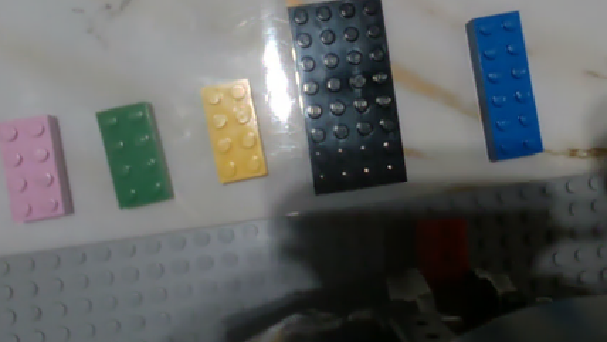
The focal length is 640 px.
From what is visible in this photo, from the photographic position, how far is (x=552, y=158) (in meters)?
0.22

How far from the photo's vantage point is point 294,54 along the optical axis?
21.5 cm

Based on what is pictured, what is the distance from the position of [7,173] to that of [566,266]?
188 mm

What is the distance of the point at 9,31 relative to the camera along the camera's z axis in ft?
0.70

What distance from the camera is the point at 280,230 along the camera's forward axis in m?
0.22

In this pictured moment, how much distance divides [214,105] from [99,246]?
6.0 cm

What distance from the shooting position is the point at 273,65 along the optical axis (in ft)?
0.71

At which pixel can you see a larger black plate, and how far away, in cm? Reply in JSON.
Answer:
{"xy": [346, 94], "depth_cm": 21.5}

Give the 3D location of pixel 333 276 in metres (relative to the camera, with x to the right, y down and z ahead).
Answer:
(0.010, 0.036, 0.220)

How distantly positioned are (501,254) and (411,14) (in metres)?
0.09

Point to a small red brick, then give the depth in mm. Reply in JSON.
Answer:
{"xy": [444, 247], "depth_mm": 212}

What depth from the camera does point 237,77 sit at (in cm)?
21.7

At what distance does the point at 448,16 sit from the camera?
218 millimetres

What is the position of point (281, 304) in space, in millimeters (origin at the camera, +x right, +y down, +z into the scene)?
(-7, 45, 219)

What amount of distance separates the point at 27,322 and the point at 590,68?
0.684 feet

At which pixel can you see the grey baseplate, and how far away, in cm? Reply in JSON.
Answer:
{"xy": [43, 298], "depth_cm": 21.7}

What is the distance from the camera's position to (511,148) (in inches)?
8.31
